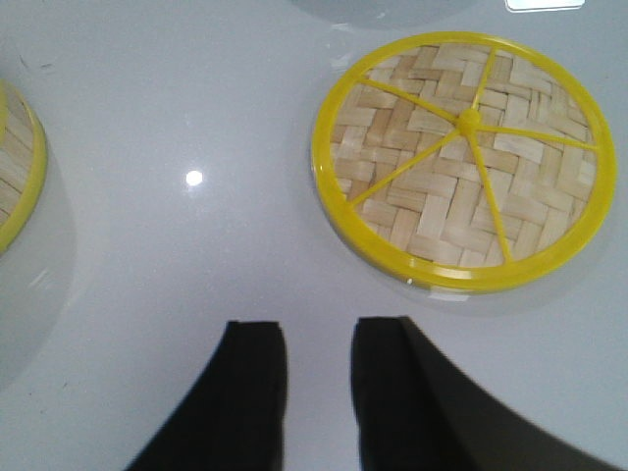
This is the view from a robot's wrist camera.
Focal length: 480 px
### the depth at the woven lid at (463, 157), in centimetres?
Around 33.6 cm

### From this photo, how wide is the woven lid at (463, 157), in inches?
Around 8.5 in

